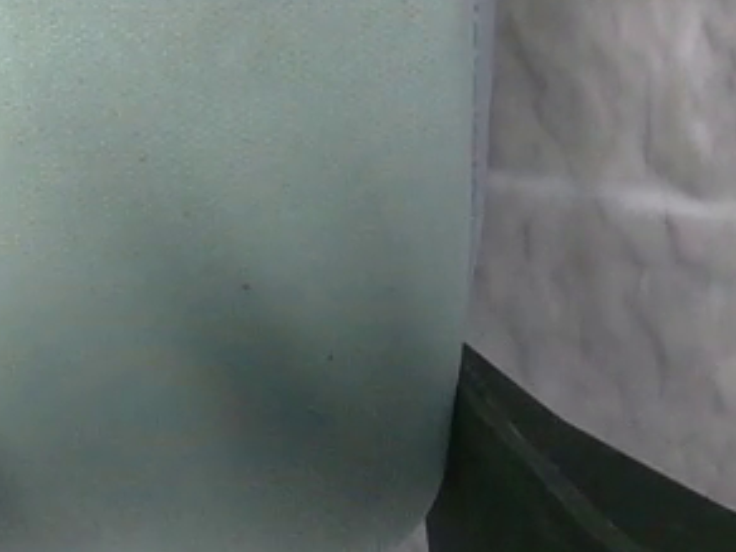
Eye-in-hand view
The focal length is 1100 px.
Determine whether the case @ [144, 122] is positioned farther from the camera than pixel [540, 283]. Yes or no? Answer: no
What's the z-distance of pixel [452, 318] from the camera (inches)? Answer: 4.7 inches
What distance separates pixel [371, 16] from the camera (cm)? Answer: 9.8 centimeters
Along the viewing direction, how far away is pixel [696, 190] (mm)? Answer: 164 millimeters
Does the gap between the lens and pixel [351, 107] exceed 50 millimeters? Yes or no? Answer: yes
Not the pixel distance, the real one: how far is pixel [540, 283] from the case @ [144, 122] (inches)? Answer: 3.3 inches
